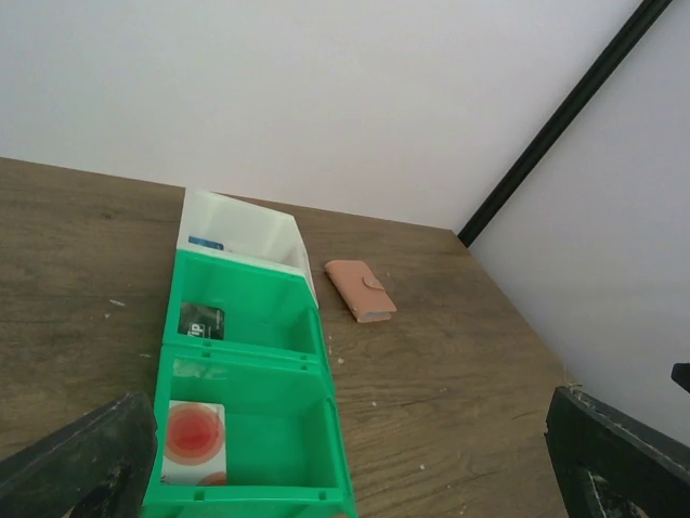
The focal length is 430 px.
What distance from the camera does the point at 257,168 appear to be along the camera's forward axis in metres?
0.687

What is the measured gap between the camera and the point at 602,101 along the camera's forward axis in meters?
0.813

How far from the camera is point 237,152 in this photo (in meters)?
0.653

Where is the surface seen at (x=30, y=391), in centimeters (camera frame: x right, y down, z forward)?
(-25.6, 10.8, 34.4)

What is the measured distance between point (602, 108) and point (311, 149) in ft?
1.891

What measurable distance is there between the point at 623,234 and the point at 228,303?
0.706 metres

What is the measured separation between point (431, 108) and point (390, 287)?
0.323 metres

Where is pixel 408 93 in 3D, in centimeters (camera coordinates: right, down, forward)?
(10.6, -27.4, 70.3)

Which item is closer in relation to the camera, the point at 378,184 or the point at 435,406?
the point at 435,406

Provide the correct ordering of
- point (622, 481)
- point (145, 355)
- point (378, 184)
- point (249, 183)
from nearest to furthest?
point (622, 481), point (145, 355), point (249, 183), point (378, 184)

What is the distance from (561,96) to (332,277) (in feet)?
2.029

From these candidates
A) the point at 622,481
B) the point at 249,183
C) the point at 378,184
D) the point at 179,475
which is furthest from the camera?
the point at 378,184

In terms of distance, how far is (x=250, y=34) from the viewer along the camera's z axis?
54.4 centimetres

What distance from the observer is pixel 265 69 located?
584 millimetres

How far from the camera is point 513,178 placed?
36.79 inches

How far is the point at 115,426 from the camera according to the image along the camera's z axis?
0.260 feet

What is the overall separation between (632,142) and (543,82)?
0.195m

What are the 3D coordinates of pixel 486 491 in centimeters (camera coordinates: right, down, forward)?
(16.3, 26.8, 48.1)

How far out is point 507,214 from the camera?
96.3 centimetres

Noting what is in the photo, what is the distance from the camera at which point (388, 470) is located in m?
0.442

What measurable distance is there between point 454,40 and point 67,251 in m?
0.618

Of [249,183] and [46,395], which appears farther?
[249,183]

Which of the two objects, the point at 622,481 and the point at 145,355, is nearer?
the point at 622,481
